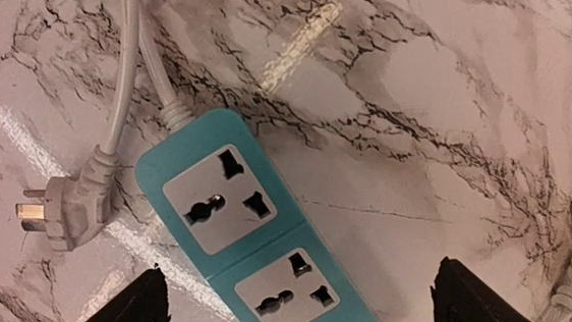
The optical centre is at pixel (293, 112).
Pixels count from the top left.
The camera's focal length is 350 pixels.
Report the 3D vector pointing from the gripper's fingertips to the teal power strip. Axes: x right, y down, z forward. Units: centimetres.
(-3.3, -2.6, 3.4)
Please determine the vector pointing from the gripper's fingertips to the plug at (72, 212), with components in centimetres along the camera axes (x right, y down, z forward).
(-9.4, -1.0, 2.9)
